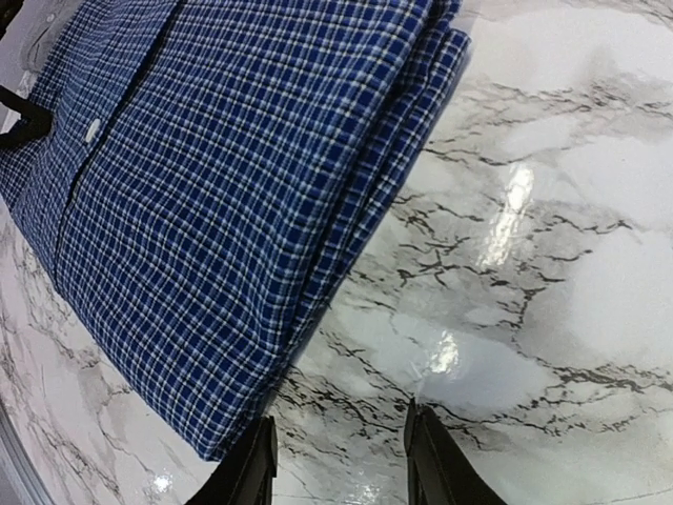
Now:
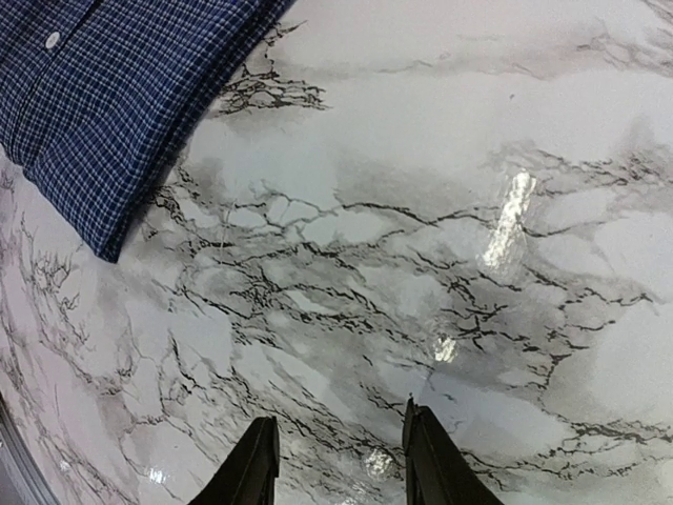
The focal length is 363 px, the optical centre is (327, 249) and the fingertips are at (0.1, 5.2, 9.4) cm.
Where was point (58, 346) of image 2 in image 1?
[45, 326]
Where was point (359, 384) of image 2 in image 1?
[319, 331]
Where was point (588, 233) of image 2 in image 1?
[552, 159]
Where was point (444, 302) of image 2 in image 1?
[402, 237]
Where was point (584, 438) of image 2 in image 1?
[570, 385]
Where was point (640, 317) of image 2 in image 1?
[620, 245]
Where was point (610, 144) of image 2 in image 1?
[569, 74]
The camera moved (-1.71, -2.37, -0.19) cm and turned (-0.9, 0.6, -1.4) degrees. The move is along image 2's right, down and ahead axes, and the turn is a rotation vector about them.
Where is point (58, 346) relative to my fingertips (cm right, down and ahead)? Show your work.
In image 1: (45, 326)
Lens distortion: too large to triangulate
Estimated depth: about 22.1 cm
Right of the camera: about -20.9 cm
Down from the camera: about 7.5 cm
From the fingertips = (right, down, depth) - fingertips = (-20.9, 7.5, 22.1) - (0.1, 5.2, 9.4) = (-21.0, 2.3, 12.7) cm
Would closing now pinch that exact spot? no
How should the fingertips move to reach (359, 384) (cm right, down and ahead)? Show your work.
In image 1: (319, 331)
Lens distortion: too large to triangulate
Estimated depth: about 13.0 cm
Right of the camera: about 1.2 cm
Down from the camera: about 5.1 cm
From the fingertips = (right, down, depth) - fingertips = (1.2, 5.1, 13.0) - (0.1, 5.2, 9.4) = (1.1, -0.1, 3.6) cm
Would closing now pinch that exact spot? no
